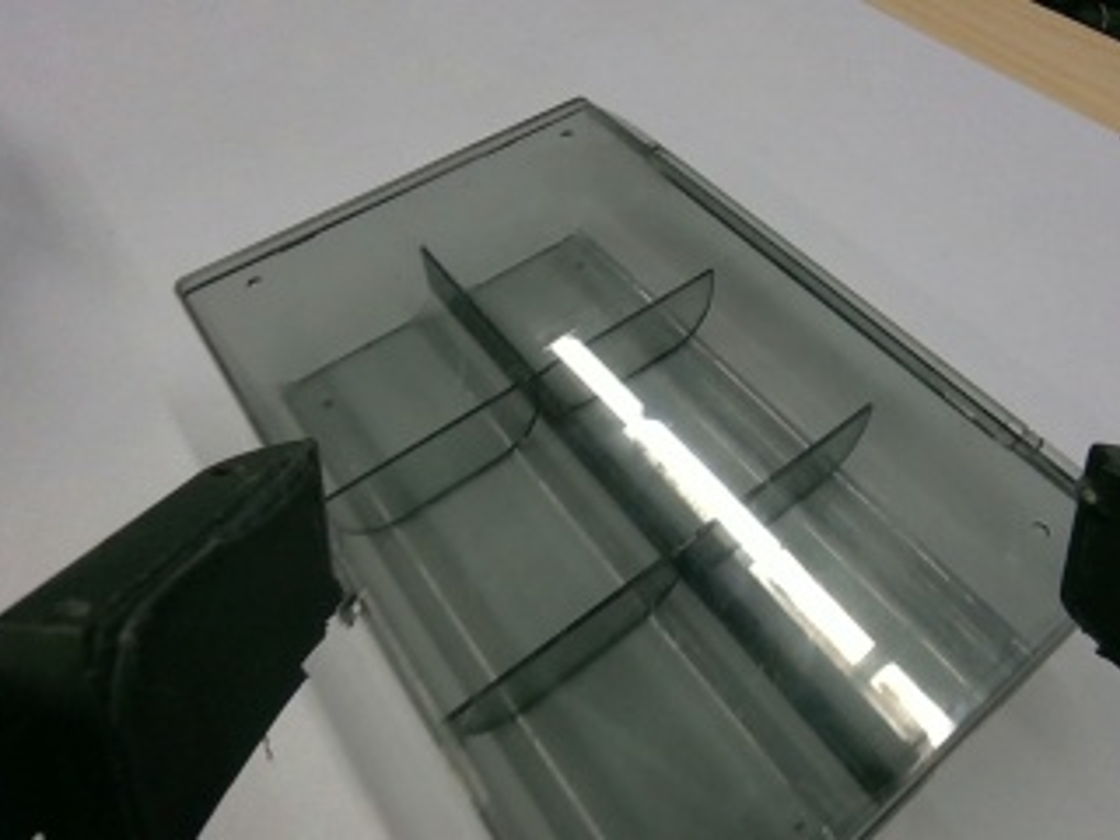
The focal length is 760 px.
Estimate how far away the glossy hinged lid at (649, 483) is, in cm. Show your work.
Actual size ~ 16.8 cm
Edge pixels: (382, 638), (903, 337)
Size in the image = sqrt((903 - 382)**2 + (638 - 337)**2) = 602 px
Distance = focal length * actual size / size in the image = 760 * 16.8 / 602 = 21.2 cm
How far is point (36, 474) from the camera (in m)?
0.21
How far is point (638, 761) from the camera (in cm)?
16.3
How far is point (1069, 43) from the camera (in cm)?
35.5
